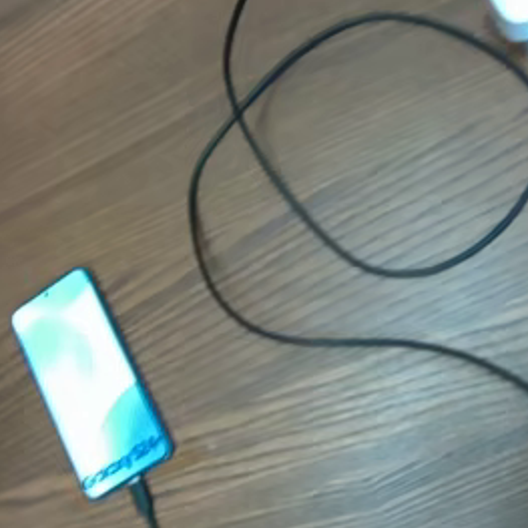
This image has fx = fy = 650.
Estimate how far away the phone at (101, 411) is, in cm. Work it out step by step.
True span: about 15.5 cm
Edge pixels: (44, 292), (134, 479)
Span in pixels = sqrt((134 - 44)^2 + (479 - 292)^2) = 208 px
Distance from the camera = focal length * true span / span in pixels = 650 * 15.5 / 208 = 48.4 cm
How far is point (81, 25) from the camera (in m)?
0.524
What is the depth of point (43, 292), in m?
0.500
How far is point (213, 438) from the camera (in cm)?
44.7
